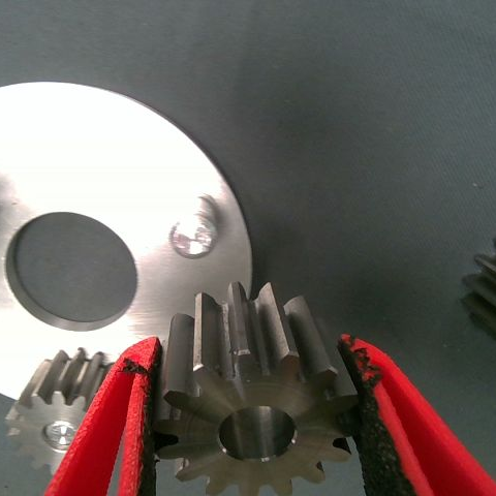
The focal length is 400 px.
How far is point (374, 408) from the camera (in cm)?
7.2
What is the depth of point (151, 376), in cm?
7.9
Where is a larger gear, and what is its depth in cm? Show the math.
Position in the image: (256, 388)
Endpoints: (162, 378), (355, 404)
Size in the image = sqrt((355 - 162)^2 + (404 - 378)^2) = 195 px
Physical size: about 3.7 cm
Distance from the camera = focal length * physical size / size in the image = 400 * 3.7 / 195 = 7.6 cm
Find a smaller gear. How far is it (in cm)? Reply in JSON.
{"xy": [45, 417], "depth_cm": 14.6}
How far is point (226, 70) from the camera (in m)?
0.135
